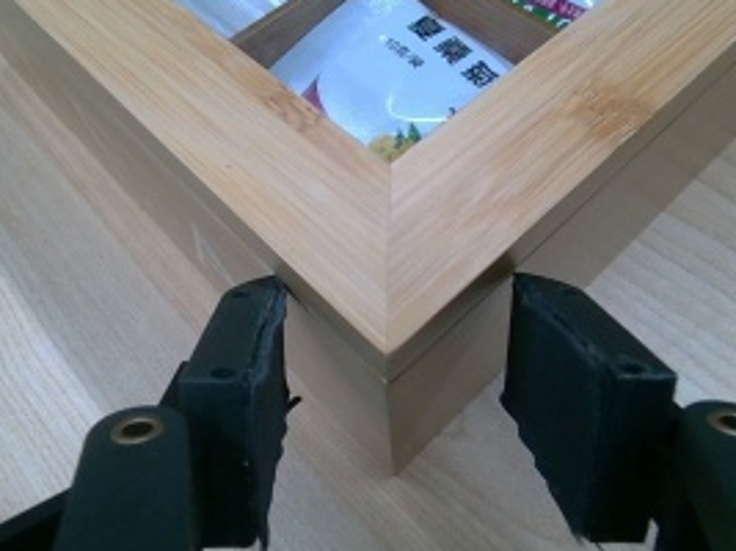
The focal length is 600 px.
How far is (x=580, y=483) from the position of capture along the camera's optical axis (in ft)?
0.250

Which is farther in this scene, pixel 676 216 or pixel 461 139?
pixel 676 216

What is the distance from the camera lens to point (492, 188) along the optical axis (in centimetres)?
8.4

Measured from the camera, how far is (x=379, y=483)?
156 mm

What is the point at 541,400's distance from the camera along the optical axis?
0.086 metres

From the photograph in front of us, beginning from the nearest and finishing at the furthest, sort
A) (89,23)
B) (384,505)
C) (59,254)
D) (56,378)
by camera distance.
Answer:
(89,23) < (384,505) < (56,378) < (59,254)

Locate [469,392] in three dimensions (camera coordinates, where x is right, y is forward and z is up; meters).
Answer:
(0.026, 0.152, -0.030)

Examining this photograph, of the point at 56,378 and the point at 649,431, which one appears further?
the point at 56,378

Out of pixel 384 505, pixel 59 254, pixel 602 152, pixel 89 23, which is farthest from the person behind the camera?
pixel 59 254

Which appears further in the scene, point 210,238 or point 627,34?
point 210,238

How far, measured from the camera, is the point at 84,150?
0.708ft

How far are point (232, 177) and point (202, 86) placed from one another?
19 mm

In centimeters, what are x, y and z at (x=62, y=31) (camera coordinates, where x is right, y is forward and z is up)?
(-5.6, 10.7, 4.5)

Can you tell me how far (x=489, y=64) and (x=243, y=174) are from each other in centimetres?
7.3

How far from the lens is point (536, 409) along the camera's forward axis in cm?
8.8

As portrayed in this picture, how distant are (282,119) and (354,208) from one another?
0.064ft

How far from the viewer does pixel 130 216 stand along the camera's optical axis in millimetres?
201

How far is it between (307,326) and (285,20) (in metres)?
0.078

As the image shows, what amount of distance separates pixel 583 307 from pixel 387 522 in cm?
9.2

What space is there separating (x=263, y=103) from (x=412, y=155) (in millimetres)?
25

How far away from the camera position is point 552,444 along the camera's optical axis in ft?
0.273

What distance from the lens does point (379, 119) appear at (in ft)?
0.422

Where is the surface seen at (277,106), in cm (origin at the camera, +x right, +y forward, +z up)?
(-1.4, 9.2, 2.6)
